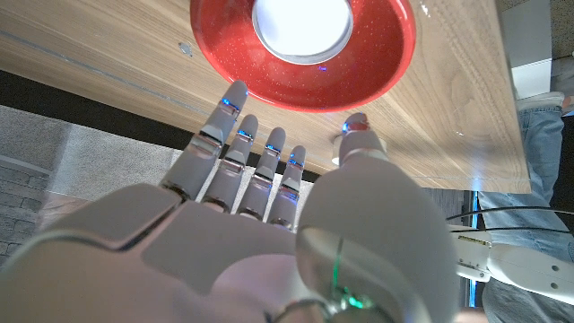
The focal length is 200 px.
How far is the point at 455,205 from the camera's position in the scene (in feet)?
5.722

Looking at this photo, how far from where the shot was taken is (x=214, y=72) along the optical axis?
29.7 centimetres

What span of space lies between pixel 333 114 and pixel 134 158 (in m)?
0.552

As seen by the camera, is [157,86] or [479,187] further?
[479,187]

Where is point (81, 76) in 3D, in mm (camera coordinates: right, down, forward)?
(-407, -167, 401)

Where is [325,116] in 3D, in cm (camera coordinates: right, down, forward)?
(7.8, -8.6, 36.9)

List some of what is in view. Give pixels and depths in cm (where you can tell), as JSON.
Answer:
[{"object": "white jar lid", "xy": [302, 24]}, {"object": "red bowl", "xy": [386, 63], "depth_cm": 16.2}]

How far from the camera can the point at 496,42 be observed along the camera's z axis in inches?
6.85

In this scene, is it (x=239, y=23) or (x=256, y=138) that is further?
(x=256, y=138)

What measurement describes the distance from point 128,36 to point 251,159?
570 millimetres

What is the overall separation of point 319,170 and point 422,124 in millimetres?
625

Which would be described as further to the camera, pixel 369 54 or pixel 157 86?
pixel 157 86

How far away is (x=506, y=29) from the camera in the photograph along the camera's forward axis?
6.77 inches

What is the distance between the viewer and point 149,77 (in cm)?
35.1

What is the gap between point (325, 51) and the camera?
6.70 inches

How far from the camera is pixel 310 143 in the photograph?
1.809ft

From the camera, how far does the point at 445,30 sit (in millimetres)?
172

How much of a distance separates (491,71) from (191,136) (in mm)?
705
